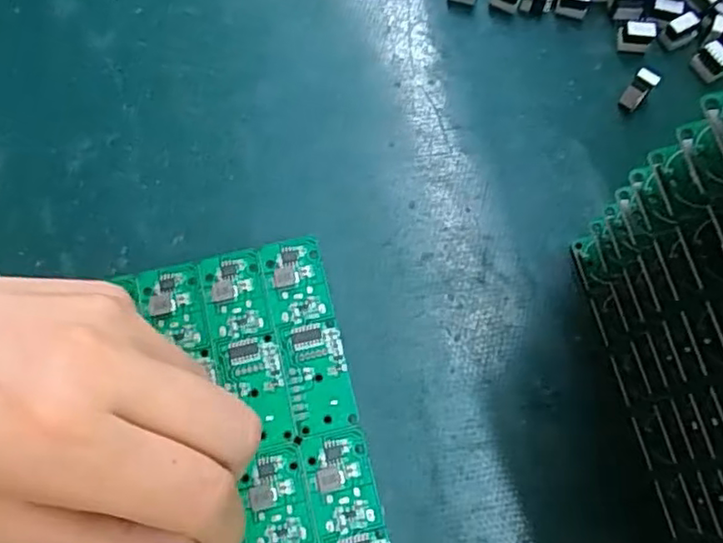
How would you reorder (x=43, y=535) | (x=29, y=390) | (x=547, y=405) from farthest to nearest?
(x=547, y=405) → (x=43, y=535) → (x=29, y=390)

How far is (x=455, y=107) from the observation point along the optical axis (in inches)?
10.63

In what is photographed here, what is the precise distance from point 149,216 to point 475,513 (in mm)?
160

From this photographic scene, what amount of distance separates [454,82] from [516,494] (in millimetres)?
164

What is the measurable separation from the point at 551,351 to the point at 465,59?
12.9 cm

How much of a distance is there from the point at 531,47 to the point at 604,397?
0.150 metres

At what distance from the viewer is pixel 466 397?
230 millimetres

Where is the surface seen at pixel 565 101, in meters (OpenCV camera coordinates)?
(0.084, -0.070, 0.272)

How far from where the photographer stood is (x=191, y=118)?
0.267m

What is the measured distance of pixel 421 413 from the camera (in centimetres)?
22.8

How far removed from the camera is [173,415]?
0.534ft

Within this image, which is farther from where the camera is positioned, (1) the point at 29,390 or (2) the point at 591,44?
(2) the point at 591,44

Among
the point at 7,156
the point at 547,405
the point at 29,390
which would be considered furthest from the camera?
the point at 7,156

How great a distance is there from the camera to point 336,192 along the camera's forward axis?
0.848ft

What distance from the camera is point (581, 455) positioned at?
0.737 feet

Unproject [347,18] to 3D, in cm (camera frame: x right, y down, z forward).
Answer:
(-0.6, -11.0, 28.7)

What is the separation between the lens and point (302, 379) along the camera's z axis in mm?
220

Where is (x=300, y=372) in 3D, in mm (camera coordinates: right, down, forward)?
(-21, 34, 221)

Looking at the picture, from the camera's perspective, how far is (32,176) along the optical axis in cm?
25.6

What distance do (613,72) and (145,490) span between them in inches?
9.51

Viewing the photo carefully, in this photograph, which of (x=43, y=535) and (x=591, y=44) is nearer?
(x=43, y=535)

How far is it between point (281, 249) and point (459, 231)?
0.069m

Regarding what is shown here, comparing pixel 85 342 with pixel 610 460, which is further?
pixel 610 460
